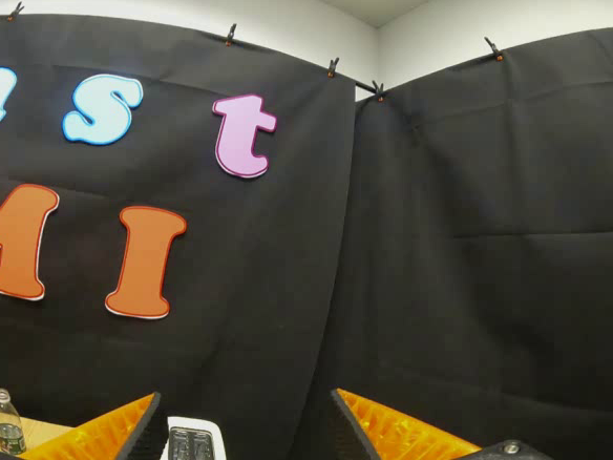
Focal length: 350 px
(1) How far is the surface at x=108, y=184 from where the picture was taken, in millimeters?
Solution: Approx. 703 millimeters
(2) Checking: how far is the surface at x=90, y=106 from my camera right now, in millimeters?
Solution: Approx. 695 millimeters
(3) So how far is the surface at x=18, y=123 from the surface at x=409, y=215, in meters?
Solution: Approx. 1.045 meters
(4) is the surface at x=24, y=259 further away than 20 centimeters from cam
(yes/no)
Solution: Yes
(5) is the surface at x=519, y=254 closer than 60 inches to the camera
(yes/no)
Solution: Yes
